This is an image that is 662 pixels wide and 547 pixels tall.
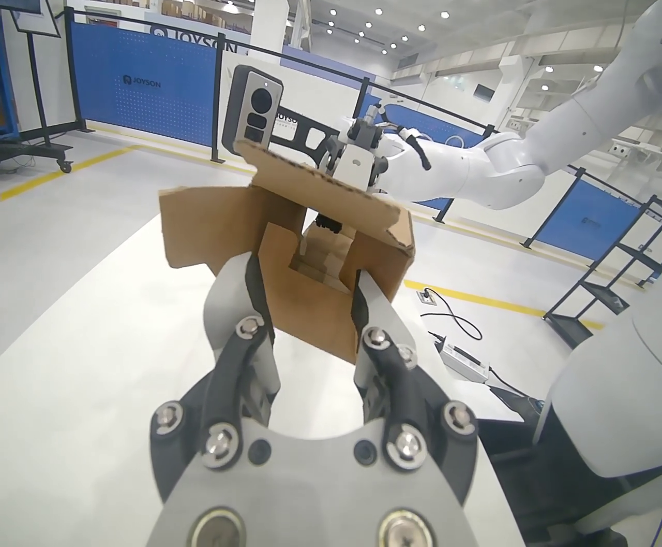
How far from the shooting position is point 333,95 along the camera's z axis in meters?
2.451

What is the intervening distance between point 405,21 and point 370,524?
6.844 m

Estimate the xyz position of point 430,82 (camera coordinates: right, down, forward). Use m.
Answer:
(2.148, -3.689, 4.477)

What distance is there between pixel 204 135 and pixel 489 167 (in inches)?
123.98

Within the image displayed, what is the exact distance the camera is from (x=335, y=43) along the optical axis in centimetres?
492.8

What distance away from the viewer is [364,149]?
16.9 cm

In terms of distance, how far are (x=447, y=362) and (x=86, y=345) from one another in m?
1.404

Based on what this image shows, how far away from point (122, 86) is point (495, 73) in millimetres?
5812

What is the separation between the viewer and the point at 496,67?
13.372 feet

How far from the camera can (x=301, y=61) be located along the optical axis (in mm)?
2296

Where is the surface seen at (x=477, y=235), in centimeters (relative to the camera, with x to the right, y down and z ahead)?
(211.3, -55.7, 318.4)

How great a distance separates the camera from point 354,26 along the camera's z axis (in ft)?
15.516

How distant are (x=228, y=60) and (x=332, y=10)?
408.8 centimetres

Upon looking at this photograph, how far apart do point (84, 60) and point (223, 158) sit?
164.7 centimetres

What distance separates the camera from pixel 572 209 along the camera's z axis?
9.716ft

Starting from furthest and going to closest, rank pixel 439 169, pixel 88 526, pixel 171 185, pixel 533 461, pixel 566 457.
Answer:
1. pixel 171 185
2. pixel 533 461
3. pixel 566 457
4. pixel 439 169
5. pixel 88 526

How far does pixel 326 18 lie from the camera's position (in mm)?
4681

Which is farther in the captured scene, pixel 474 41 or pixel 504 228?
pixel 474 41

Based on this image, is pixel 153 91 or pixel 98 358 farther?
pixel 153 91

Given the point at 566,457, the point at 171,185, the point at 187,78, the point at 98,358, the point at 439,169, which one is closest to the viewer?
the point at 98,358

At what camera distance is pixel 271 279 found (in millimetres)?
140

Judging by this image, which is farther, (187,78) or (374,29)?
(374,29)

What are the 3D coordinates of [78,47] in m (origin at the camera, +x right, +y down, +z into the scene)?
(-2.407, -2.320, 2.148)
